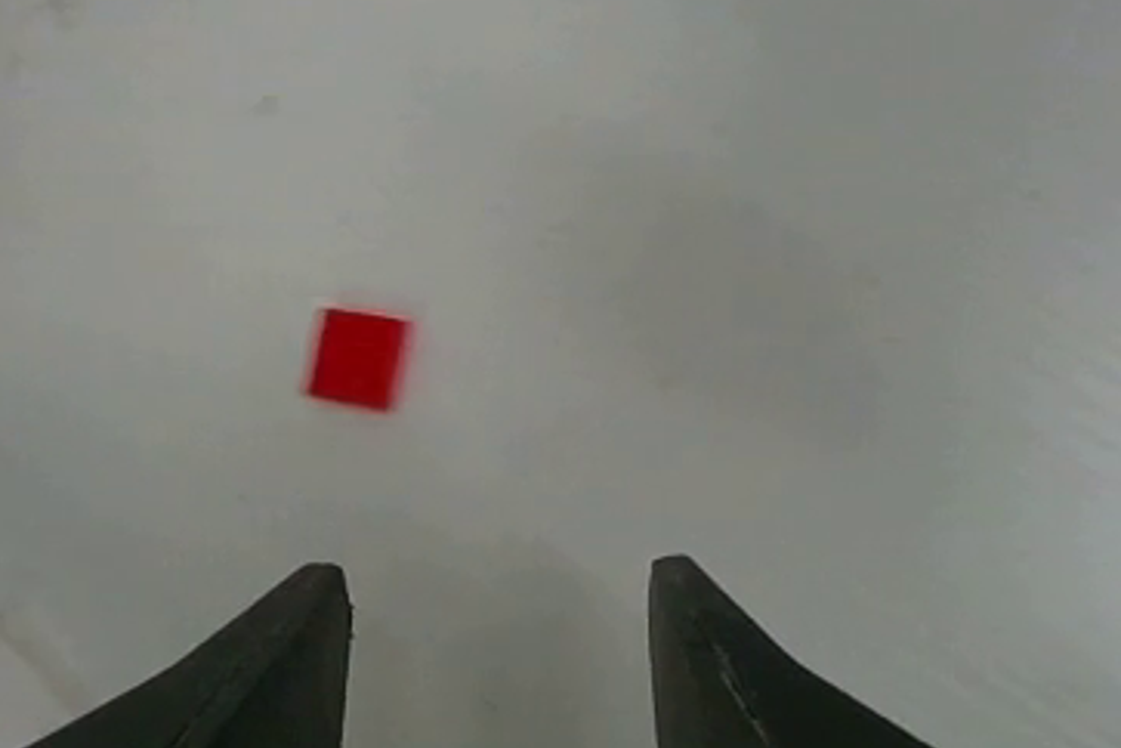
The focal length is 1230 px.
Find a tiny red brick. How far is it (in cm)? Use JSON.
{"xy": [359, 344], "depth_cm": 21.4}
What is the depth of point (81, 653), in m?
0.224
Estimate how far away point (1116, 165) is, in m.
0.183
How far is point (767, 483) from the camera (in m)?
0.192
